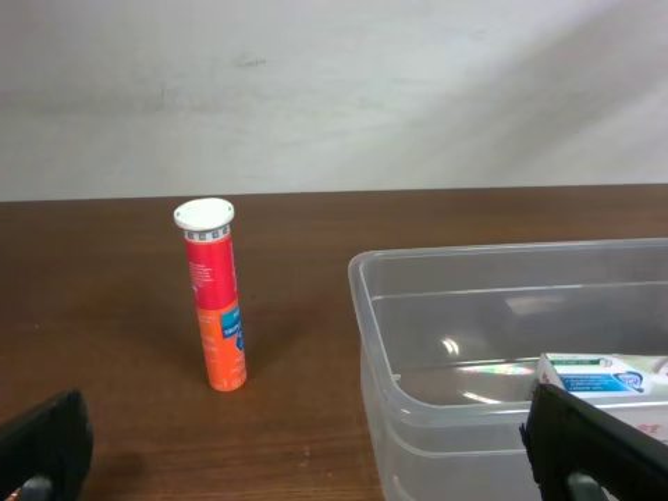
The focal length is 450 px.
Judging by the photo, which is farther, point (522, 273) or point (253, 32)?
point (253, 32)

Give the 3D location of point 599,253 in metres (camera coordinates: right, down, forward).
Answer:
(0.178, 0.002, 0.310)

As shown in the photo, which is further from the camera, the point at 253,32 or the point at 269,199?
the point at 269,199

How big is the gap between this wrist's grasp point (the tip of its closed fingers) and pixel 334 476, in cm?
20.0

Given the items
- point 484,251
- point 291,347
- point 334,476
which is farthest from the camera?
point 291,347

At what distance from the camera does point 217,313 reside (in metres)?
0.287

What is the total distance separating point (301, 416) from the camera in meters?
0.304

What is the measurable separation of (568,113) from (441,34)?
210mm

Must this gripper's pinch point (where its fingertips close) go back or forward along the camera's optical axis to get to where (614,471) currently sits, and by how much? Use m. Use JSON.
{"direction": "back", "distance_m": 0.024}

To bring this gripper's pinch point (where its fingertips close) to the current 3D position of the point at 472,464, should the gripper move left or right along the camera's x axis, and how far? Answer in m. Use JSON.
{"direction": "right", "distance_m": 0.068}

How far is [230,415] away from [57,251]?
0.316m

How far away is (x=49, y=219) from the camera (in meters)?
0.550

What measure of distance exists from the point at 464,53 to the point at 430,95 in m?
0.062

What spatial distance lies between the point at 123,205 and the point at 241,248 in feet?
0.687

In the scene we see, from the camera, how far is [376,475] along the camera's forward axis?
270 mm

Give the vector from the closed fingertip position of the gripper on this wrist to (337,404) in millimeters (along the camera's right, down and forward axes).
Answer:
(8, 73, 220)

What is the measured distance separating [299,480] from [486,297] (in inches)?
6.75

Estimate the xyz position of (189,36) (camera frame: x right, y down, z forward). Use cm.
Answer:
(-17.1, -25.3, 52.5)

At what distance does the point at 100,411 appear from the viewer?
0.990 ft

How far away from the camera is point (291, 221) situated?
555 mm

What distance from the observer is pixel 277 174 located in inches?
24.43

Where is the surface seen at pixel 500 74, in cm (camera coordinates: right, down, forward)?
(21.2, -22.5, 58.4)

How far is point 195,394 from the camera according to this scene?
318 mm

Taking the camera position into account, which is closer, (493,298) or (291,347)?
(493,298)

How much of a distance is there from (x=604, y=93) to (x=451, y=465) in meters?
0.589

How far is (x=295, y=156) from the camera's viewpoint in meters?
0.610

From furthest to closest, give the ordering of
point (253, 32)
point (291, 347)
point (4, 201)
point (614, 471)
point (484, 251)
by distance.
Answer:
point (4, 201)
point (253, 32)
point (291, 347)
point (484, 251)
point (614, 471)
